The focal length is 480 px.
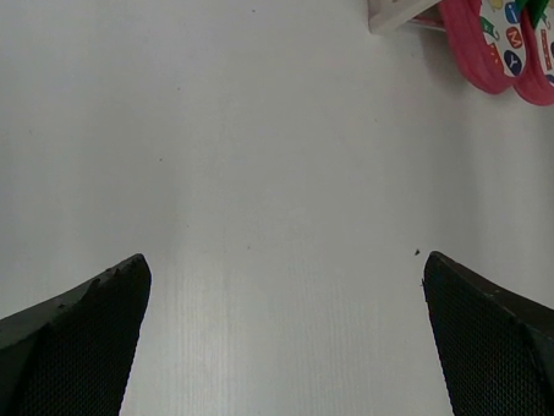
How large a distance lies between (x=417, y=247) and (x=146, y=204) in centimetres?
26.4

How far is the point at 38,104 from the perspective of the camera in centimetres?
30.5

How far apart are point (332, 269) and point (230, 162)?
0.126 metres

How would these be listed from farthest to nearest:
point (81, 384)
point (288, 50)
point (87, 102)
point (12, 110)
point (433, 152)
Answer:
point (433, 152), point (288, 50), point (87, 102), point (12, 110), point (81, 384)

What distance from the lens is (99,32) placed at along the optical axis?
329 millimetres

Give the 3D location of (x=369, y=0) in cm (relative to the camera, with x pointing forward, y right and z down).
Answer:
(45.9, 9.0, -20.3)

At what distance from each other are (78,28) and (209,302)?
21.0 centimetres

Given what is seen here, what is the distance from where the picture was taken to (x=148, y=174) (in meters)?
0.335

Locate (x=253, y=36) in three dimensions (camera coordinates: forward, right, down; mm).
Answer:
(391, -19, -142)

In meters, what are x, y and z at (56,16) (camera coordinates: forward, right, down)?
(0.316, -0.146, -0.127)

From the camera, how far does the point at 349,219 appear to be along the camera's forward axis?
42.0 cm

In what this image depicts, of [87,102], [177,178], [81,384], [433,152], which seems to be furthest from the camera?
[433,152]

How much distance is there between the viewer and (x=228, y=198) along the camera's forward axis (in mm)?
364

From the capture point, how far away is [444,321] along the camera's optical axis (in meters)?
0.128

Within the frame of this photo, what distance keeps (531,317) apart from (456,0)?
0.430 meters

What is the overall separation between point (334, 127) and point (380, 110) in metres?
0.062

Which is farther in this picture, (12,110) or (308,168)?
(308,168)

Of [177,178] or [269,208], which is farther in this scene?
[269,208]

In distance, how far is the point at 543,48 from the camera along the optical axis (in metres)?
0.485

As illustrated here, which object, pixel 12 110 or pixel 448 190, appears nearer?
pixel 12 110

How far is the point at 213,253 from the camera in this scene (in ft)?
1.157

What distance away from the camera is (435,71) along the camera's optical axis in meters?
0.500

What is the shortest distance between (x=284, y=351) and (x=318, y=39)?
271 mm
